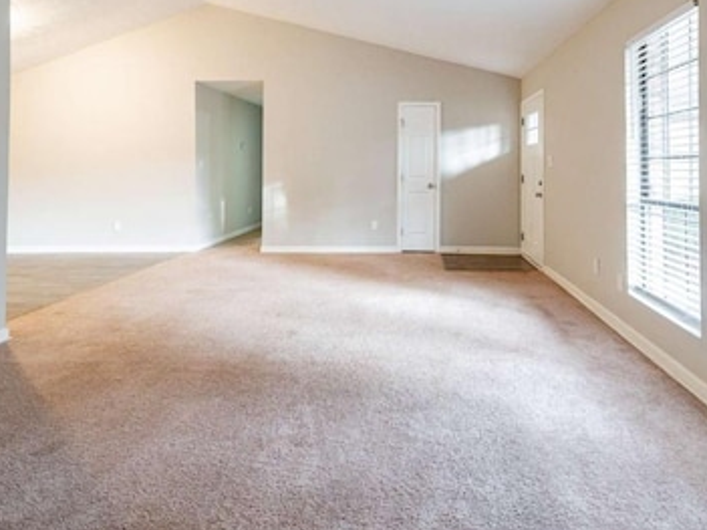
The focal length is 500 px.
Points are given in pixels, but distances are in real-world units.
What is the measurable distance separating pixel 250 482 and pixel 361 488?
1.18ft

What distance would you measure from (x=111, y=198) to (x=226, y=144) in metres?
1.80

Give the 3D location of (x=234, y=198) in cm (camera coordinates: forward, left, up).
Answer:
(853, 188, 112)

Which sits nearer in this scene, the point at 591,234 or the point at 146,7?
the point at 591,234

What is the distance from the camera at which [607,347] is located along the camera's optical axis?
9.36ft

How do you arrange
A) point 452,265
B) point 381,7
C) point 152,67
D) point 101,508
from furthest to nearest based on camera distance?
point 152,67 > point 452,265 > point 381,7 > point 101,508

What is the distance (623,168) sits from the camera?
3.06 meters

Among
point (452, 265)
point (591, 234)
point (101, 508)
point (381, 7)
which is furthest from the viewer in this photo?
point (452, 265)

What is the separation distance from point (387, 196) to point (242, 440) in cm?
504

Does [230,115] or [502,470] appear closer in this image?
[502,470]

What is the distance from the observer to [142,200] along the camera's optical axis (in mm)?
7093

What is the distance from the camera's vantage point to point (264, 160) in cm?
678

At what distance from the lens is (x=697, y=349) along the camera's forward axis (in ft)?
7.18

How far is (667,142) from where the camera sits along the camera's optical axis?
254cm

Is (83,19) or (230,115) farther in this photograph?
(230,115)

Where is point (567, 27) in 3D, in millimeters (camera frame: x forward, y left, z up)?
(3897, -1773, 1961)

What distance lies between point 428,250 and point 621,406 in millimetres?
4684

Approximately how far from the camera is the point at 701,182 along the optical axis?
214 cm

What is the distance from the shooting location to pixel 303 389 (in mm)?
2449

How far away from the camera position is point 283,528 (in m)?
1.46

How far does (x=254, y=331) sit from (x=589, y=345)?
2.11 m

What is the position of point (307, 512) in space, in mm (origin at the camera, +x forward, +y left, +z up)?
(1523, 121, -715)

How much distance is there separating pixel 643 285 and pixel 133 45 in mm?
6771
